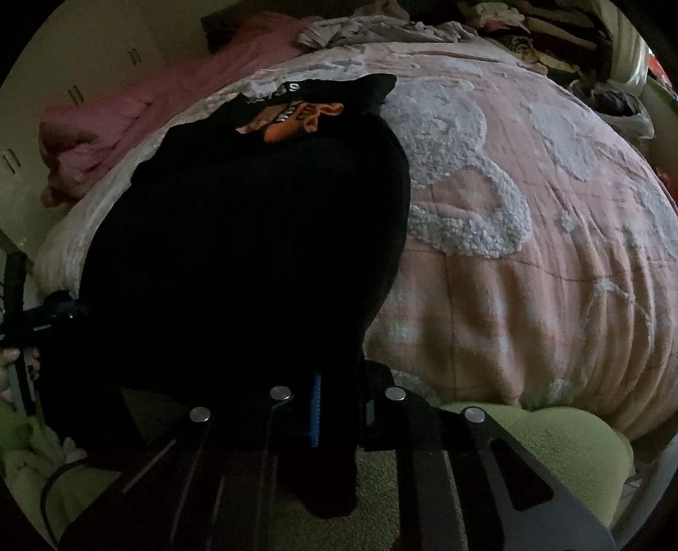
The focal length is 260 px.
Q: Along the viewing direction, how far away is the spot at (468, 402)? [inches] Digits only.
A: 4.1
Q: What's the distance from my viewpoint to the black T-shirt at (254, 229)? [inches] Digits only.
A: 6.3
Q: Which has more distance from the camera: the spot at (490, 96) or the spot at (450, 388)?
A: spot at (490, 96)
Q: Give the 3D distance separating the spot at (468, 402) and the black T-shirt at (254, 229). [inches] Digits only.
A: 6.3
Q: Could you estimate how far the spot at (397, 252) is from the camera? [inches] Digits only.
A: 5.3
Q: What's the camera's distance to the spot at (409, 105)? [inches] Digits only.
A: 9.4
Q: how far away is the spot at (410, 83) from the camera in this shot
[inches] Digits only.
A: 11.5
